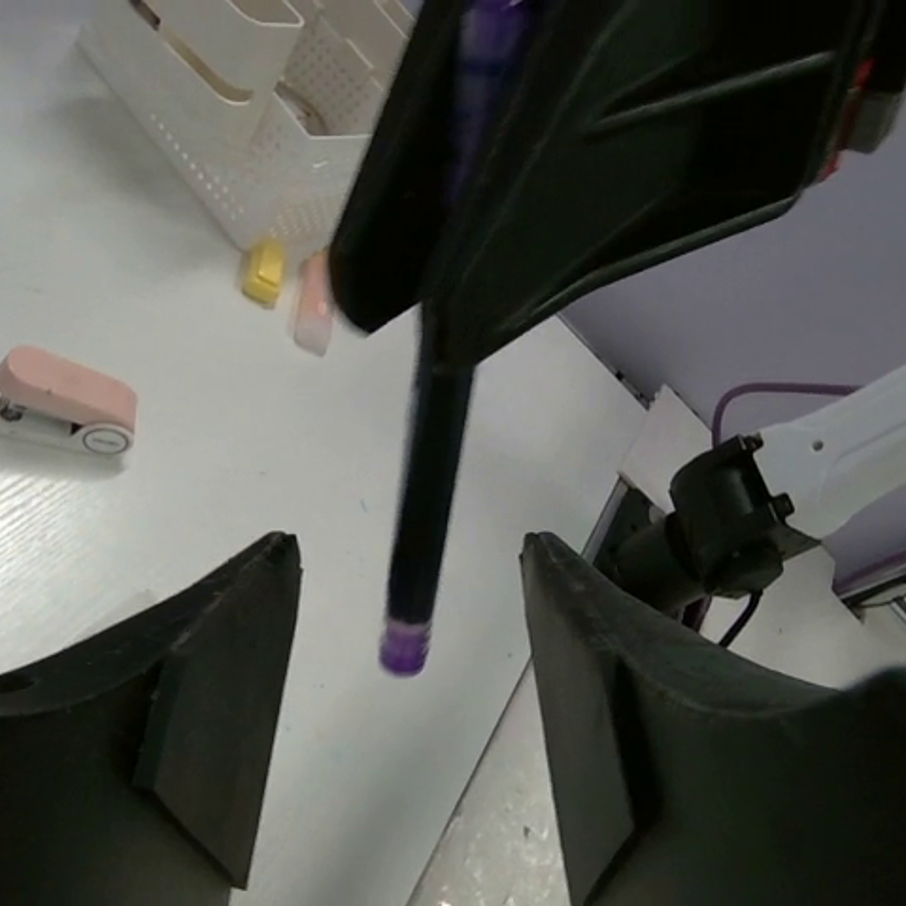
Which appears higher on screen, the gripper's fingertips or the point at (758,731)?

the gripper's fingertips

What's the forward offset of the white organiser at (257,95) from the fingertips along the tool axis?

about 35.3cm

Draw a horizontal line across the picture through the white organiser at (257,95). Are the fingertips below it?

yes

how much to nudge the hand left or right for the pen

right by 1.3cm

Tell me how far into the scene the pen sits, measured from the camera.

about 9.6cm

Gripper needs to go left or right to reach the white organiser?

left

